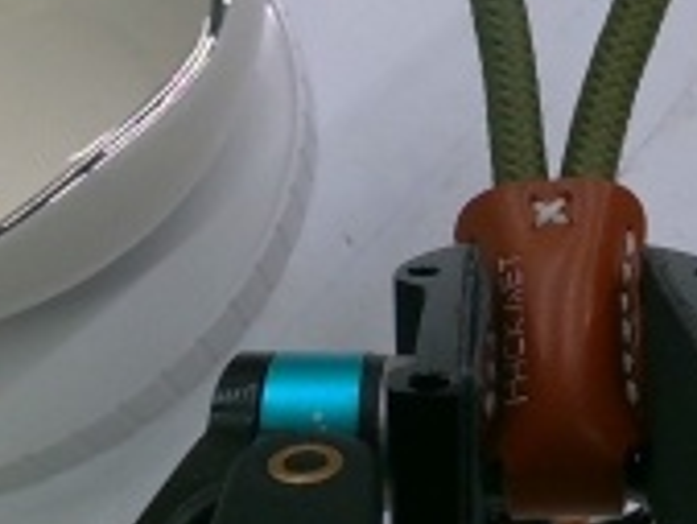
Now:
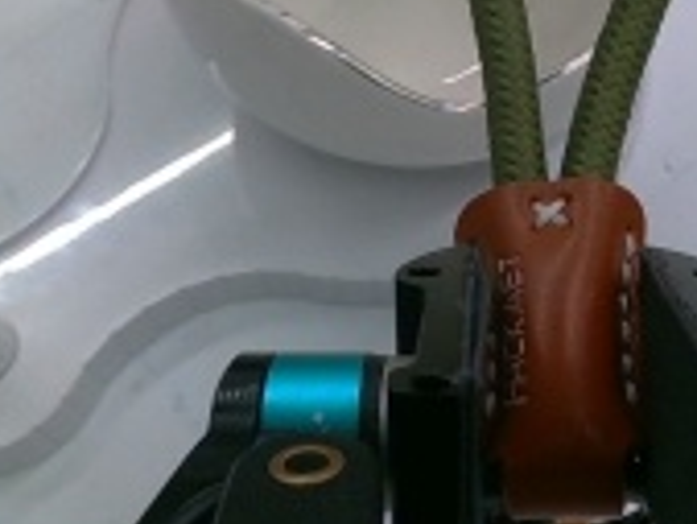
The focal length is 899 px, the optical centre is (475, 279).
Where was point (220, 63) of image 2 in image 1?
out of view
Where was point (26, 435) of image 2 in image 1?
out of view
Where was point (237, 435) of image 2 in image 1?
on the gripper
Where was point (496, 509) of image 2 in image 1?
on the gripper
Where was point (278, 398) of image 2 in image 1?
on the gripper
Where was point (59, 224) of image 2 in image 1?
out of view
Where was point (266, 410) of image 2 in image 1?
on the gripper
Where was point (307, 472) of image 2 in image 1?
on the gripper
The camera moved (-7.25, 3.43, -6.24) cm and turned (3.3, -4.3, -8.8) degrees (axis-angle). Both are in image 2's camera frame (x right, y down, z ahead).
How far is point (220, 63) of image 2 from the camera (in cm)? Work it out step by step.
Match in image 1: out of view, so can't triangulate
Estimated depth ~ 21.4 cm
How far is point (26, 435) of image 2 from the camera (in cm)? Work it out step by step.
Match in image 1: out of view, so can't triangulate
Estimated depth ~ 22.2 cm
